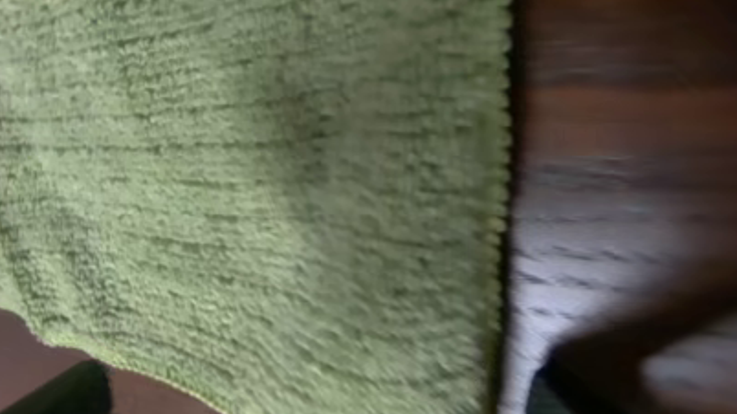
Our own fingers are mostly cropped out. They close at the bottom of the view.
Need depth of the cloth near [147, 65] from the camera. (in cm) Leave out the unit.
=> 12.0
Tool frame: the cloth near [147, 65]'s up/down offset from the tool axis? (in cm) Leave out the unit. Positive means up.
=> +4.4
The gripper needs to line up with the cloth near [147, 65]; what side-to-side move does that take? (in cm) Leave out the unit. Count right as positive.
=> -3.4
